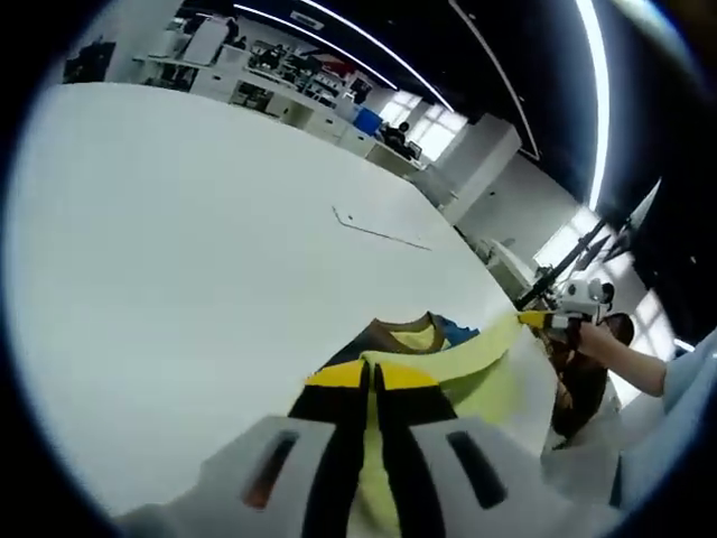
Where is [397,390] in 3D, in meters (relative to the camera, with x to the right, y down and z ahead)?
(0.012, 0.052, 0.088)

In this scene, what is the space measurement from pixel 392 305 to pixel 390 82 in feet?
24.20

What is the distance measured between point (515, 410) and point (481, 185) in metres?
4.46

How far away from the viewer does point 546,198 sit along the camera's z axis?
358.9 centimetres

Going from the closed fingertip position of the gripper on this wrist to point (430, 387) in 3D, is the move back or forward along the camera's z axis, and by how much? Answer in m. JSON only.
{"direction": "back", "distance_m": 0.036}

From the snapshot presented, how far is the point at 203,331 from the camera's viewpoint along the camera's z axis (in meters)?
0.15

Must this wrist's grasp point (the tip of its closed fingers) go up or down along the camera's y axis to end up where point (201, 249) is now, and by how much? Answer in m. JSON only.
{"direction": "up", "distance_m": 0.066}

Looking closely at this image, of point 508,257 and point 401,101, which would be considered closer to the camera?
point 508,257

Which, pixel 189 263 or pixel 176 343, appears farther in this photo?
pixel 189 263

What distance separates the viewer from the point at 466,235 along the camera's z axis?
15.644ft

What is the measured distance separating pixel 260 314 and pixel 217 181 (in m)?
0.23

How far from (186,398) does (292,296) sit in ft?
0.50

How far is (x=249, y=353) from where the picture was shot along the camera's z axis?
0.17m

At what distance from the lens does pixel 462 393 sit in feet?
0.81

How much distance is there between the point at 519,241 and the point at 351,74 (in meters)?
6.12

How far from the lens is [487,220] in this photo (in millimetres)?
4460

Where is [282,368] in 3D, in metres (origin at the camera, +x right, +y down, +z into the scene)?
(-0.072, 0.087, 0.176)

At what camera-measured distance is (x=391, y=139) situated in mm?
2716

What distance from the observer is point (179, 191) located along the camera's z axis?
22.6 centimetres

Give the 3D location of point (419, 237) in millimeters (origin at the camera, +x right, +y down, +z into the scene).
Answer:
(134, -73, 614)

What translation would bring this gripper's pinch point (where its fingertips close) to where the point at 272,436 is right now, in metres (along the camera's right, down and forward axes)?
(-0.027, 0.003, -0.070)

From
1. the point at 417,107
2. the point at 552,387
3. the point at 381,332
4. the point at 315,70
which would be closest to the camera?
the point at 381,332

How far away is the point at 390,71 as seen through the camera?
477.7cm

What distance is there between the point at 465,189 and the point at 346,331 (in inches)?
168.95

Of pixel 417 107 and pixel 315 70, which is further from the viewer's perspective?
pixel 417 107

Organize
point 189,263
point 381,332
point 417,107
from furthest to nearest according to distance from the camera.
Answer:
point 417,107
point 381,332
point 189,263

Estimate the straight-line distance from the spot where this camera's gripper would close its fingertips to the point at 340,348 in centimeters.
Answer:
11.2
